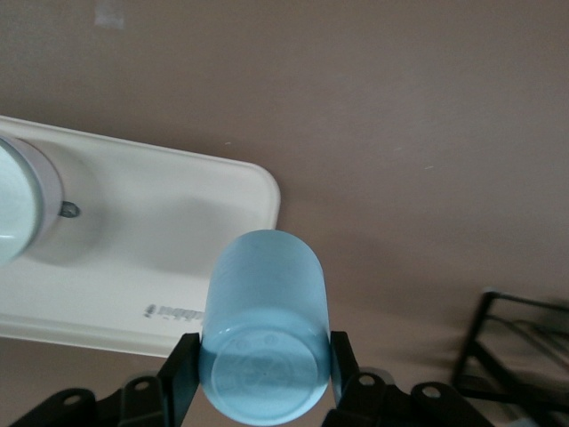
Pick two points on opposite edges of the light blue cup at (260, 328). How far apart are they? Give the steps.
Real size ~ 5.3 cm
Opposite edges: (203, 328), (328, 328)
Size in pixels = 328 - 203 = 125 px
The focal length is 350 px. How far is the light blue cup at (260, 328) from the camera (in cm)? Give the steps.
Depth = focal length * real size / size in pixels = 350 * 5.3 / 125 = 14.8 cm
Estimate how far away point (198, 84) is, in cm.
31.0
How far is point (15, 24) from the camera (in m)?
0.290
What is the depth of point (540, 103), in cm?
33.3
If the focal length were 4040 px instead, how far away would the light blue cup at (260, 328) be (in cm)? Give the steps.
Depth = focal length * real size / size in pixels = 4040 * 5.3 / 125 = 171.3 cm
